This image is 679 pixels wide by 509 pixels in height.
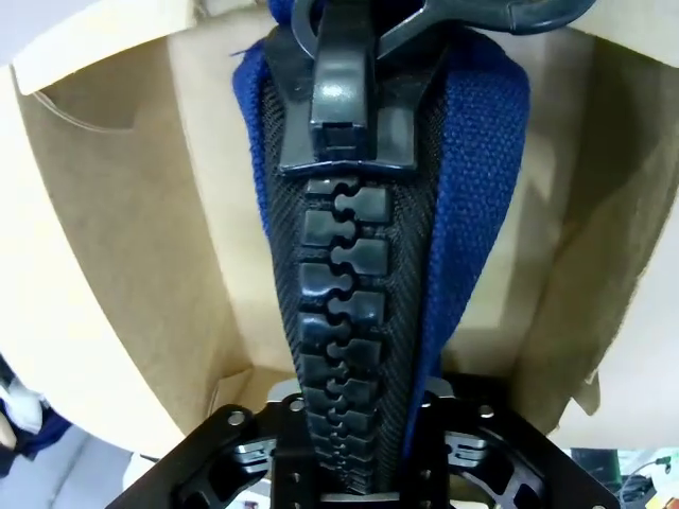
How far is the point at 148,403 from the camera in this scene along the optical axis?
0.177 m

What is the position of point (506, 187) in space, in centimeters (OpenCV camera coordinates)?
(3.0, -1.4, 6.5)

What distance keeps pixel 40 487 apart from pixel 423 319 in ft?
12.965

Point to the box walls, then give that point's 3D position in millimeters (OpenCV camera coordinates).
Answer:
(139, 266), at (-90, 2, 158)

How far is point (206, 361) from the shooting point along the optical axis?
0.714 feet

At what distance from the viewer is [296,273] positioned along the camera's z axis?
66 mm

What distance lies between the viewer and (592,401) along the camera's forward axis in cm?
11.1

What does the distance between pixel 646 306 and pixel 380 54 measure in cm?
21.0

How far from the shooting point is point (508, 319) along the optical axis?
198 mm

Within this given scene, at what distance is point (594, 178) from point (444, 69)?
0.325 feet

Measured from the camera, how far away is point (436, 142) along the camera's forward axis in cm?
6.1

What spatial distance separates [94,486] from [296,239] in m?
3.844

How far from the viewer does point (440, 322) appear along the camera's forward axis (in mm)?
72

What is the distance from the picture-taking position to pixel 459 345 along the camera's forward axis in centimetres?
21.8

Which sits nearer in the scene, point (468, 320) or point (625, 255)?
point (625, 255)

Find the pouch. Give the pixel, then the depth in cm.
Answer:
(361, 266), 6.4 cm

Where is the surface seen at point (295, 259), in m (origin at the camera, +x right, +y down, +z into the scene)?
(-0.008, -0.001, 0.065)

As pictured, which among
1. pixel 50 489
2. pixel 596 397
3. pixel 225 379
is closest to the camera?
pixel 596 397

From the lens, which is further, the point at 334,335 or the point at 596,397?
the point at 596,397
